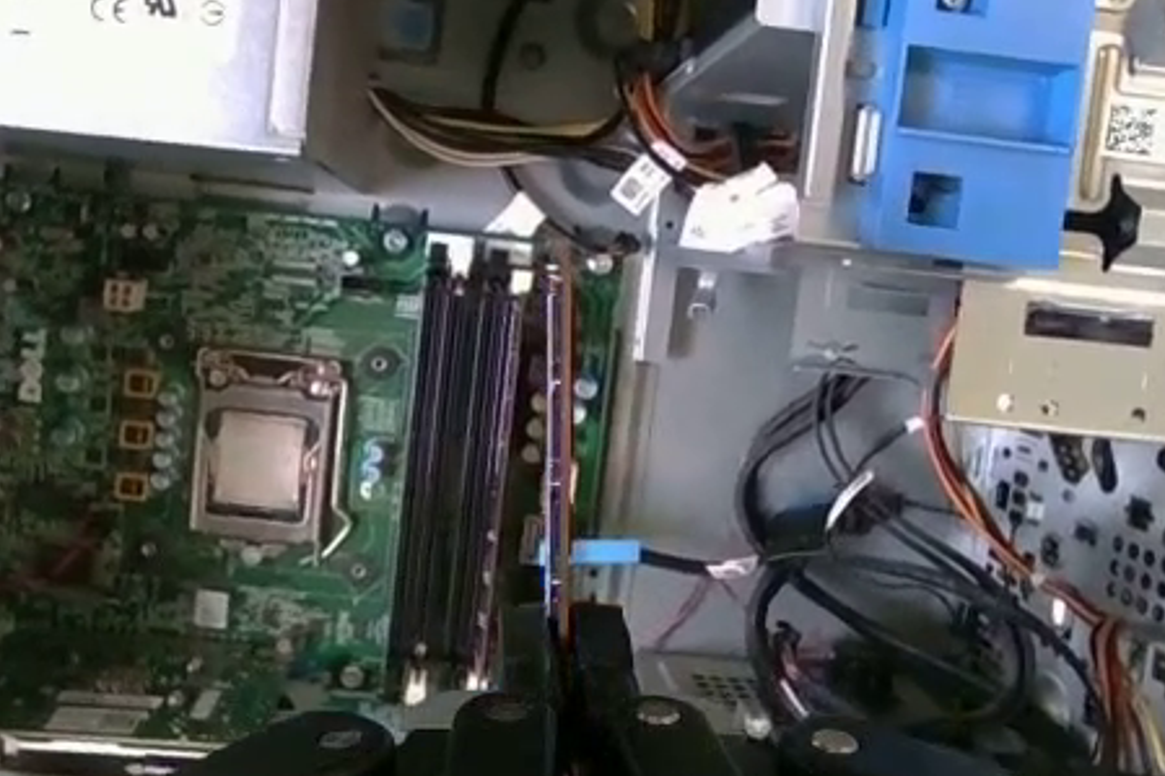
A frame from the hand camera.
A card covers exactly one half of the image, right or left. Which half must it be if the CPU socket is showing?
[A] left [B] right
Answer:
[B]
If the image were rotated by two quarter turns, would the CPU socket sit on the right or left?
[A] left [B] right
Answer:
[B]
